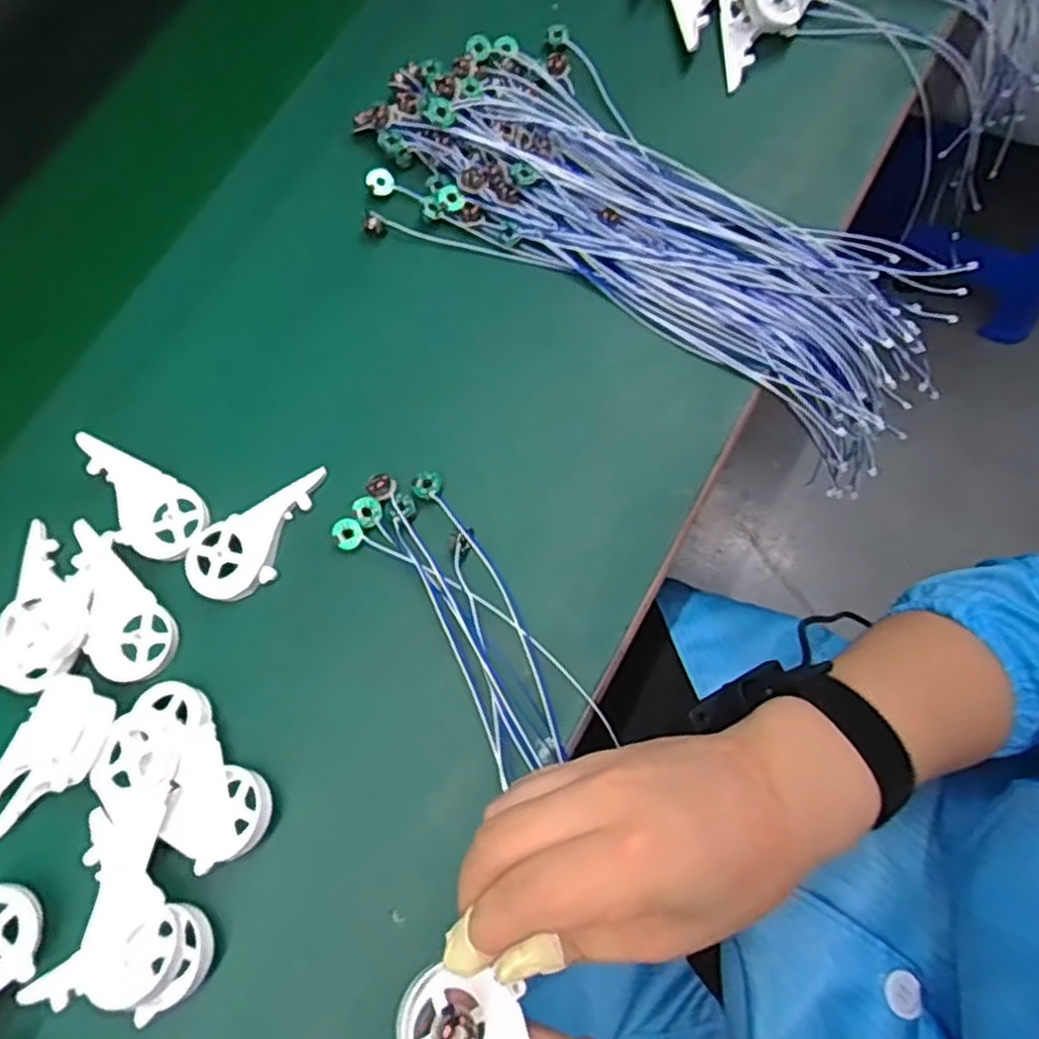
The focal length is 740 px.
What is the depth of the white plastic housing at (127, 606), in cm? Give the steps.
Edge pixels: (73, 528), (175, 652)
Actual span ~ 9.0 cm
Apparent span = sqrt((175 - 73)**2 + (652 - 528)**2) = 161 px
Distance from the camera = focal length * actual span / apparent span = 740 * 9.0 / 161 = 41.4 cm
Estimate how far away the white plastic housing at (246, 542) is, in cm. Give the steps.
Edge pixels: (185, 555), (325, 480)
Actual span ~ 9.2 cm
Apparent span = sqrt((325 - 185)**2 + (555 - 480)**2) = 159 px
Distance from the camera = focal length * actual span / apparent span = 740 * 9.2 / 159 = 42.8 cm
